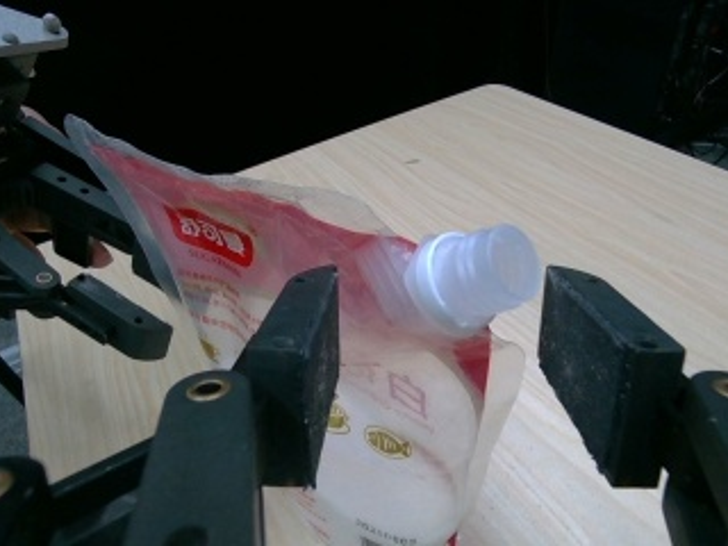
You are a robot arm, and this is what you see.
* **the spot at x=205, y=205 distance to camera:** 15 cm.
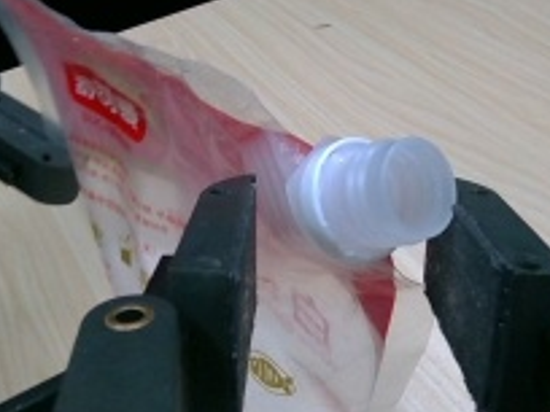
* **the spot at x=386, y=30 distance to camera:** 50 cm.
